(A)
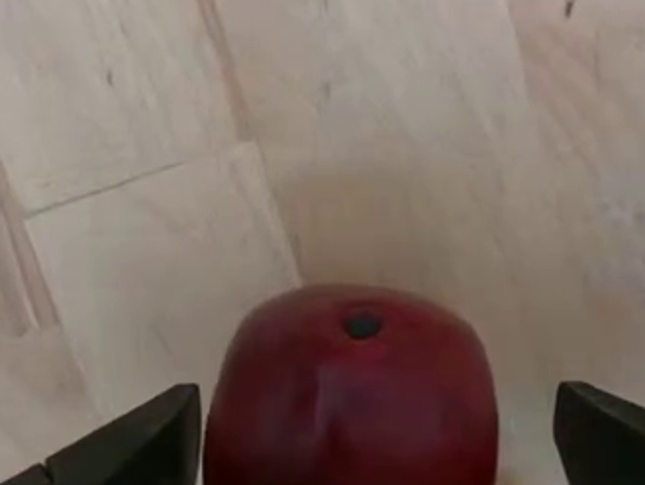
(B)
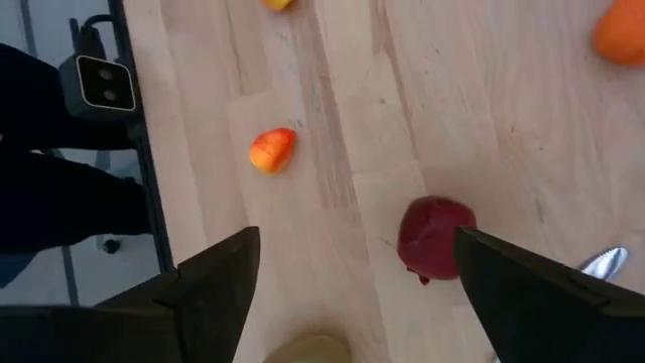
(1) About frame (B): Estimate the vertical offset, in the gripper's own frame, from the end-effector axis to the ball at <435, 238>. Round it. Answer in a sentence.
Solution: You need 0.03 metres down.
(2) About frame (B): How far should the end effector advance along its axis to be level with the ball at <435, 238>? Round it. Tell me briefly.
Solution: Looks like 0.05 metres.
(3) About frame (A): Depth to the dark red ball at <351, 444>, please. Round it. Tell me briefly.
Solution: Maybe 0.08 metres.
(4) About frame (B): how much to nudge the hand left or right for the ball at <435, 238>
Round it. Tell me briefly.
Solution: 0.05 metres right.
